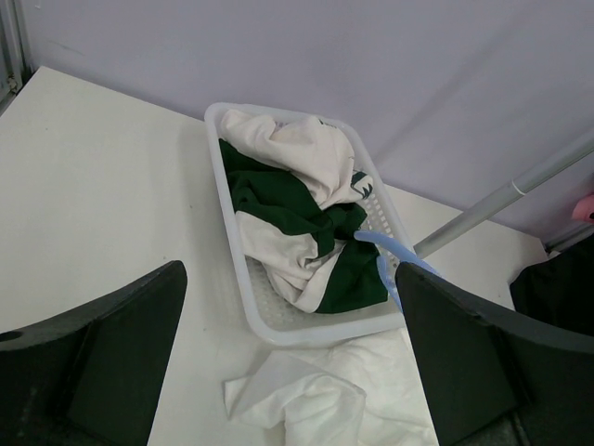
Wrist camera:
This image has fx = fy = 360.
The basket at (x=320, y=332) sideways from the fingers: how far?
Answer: 0.025 m right
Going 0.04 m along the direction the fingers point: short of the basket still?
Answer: yes
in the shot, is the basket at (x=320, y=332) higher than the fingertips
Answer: no
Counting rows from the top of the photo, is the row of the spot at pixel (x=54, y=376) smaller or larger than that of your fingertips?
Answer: larger
